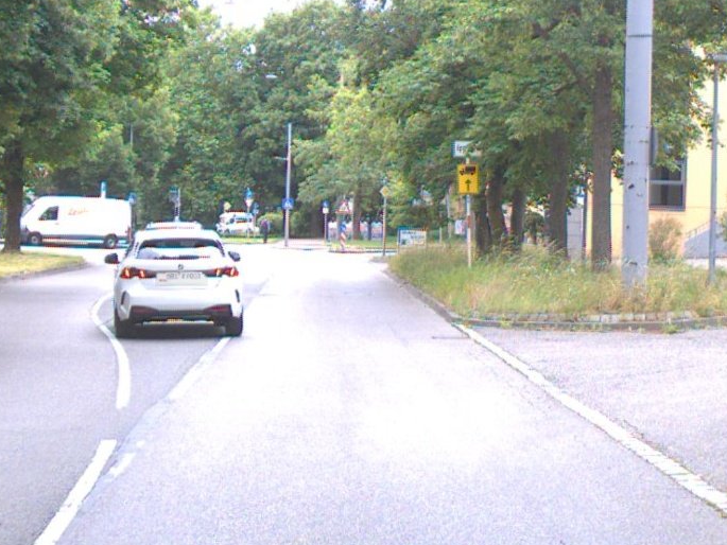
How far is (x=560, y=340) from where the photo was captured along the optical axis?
2310 centimetres

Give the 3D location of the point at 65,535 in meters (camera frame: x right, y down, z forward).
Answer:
(-1.50, 1.27, 8.68)

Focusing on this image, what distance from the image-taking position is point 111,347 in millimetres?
21994

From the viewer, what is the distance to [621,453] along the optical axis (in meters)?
12.0

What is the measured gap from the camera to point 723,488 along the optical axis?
410 inches

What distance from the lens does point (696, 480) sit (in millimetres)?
10593

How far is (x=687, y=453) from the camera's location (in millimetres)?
11875

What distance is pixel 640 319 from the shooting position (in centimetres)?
2564

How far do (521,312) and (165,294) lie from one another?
6218 mm

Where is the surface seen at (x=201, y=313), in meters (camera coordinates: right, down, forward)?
(-2.21, 0.53, 23.39)

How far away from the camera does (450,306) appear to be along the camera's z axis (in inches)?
1177

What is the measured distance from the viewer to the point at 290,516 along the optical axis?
924 cm

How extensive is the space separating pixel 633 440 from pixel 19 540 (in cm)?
550

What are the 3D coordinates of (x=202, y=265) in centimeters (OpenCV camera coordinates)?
(-219, -9, 2329)
